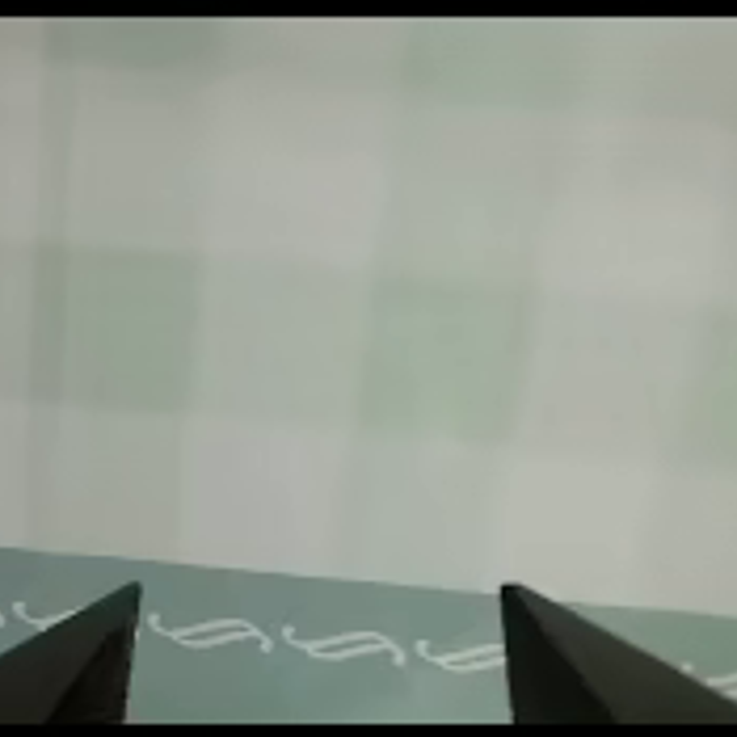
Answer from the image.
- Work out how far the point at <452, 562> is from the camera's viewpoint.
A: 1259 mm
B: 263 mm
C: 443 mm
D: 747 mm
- B
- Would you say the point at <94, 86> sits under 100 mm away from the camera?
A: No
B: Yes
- A
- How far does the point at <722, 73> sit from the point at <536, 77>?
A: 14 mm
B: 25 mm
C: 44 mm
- C
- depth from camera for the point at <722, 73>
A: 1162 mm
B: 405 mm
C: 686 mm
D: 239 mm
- D
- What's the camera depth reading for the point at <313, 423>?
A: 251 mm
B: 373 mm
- A
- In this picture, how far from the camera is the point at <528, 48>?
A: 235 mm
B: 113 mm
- A
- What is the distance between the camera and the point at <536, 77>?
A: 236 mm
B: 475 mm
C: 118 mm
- A
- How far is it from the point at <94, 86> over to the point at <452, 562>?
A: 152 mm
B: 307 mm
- A
